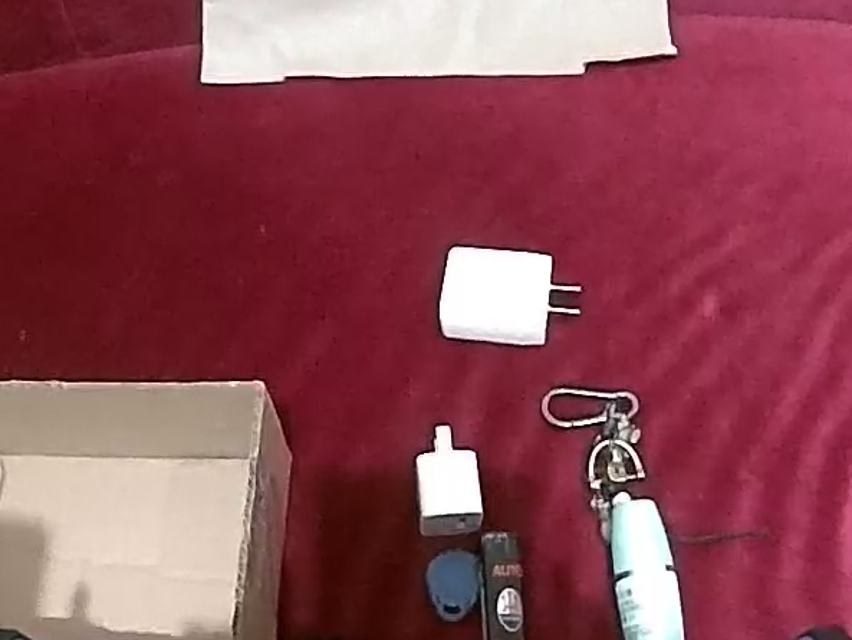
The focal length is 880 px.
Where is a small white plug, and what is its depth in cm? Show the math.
Location: (448, 485)
Edge pixels: (442, 426), (453, 536)
Span in the image = sqrt((453 - 442)^2 + (536 - 426)^2) = 111 px
Physical span: about 5.0 cm
Distance from the camera = focal length * physical span / span in the image = 880 * 5.0 / 111 = 39.6 cm
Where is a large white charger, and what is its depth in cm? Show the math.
Location: (500, 296)
Edge pixels: (504, 346), (512, 250)
Span in the image = sqrt((512 - 504)^2 + (346 - 250)^2) = 96 px
Physical span: about 4.8 cm
Distance from the camera = focal length * physical span / span in the image = 880 * 4.8 / 96 = 44.0 cm
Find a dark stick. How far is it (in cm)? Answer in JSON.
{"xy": [506, 622], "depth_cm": 36.1}
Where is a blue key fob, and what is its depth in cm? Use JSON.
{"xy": [448, 581], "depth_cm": 37.8}
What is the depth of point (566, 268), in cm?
45.7
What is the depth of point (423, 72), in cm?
53.7
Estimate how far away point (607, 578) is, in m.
0.378
